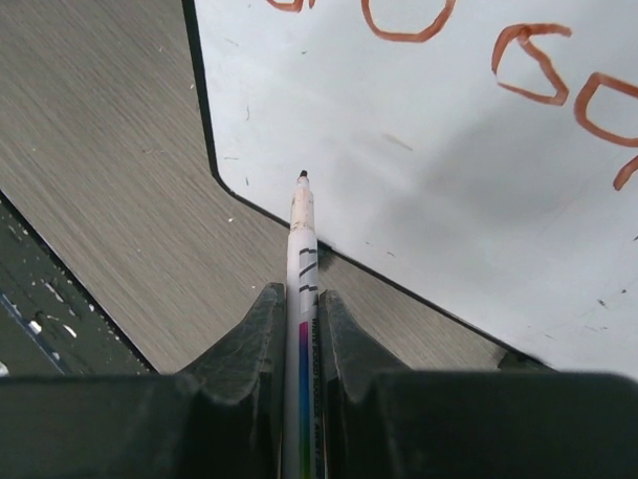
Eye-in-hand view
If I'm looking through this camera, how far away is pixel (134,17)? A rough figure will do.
The camera is 31 cm from pixel (134,17).
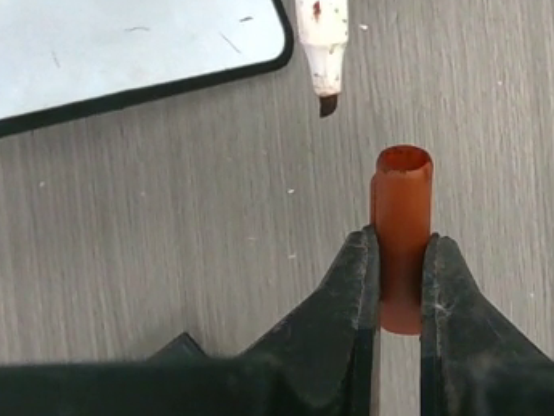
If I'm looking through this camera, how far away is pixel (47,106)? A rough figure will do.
The camera is 26 cm from pixel (47,106).
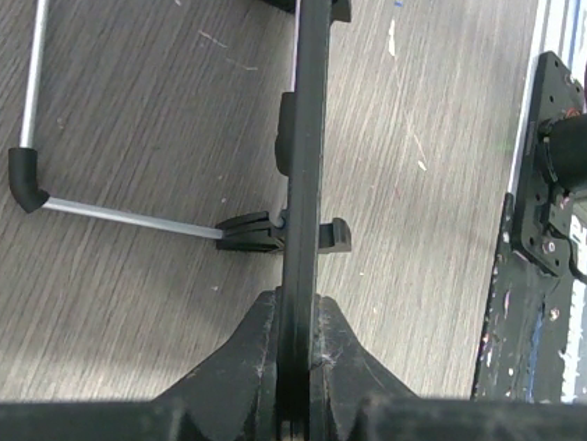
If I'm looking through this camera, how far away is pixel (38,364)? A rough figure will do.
The camera is 24 cm from pixel (38,364).
